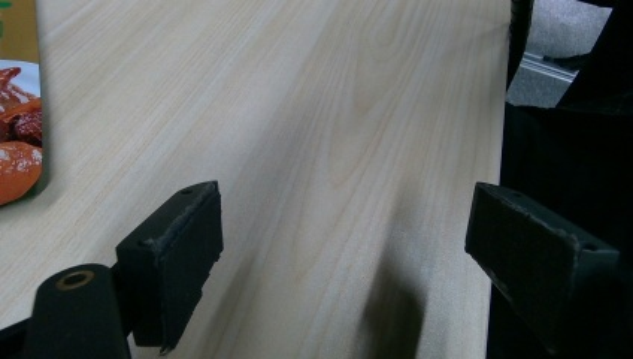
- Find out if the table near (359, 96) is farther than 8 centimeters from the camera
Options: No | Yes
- Yes
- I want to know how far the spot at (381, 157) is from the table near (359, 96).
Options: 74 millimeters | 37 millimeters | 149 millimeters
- 37 millimeters
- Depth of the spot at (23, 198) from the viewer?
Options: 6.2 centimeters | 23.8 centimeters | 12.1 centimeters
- 12.1 centimeters
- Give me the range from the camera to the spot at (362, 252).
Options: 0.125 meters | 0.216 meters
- 0.125 meters
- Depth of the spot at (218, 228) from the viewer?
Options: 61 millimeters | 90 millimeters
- 90 millimeters
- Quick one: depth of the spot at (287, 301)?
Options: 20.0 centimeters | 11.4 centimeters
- 11.4 centimeters
